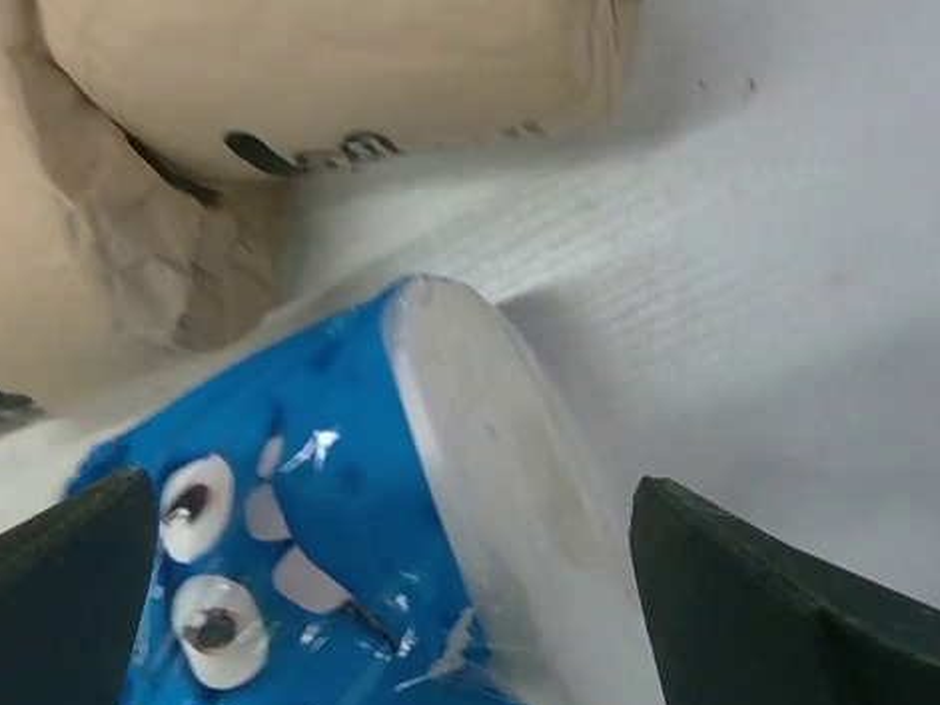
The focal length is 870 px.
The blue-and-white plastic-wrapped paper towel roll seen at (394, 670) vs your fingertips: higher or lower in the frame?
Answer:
lower
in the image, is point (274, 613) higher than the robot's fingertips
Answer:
no
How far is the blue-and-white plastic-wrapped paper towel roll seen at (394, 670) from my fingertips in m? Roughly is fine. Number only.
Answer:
0.03
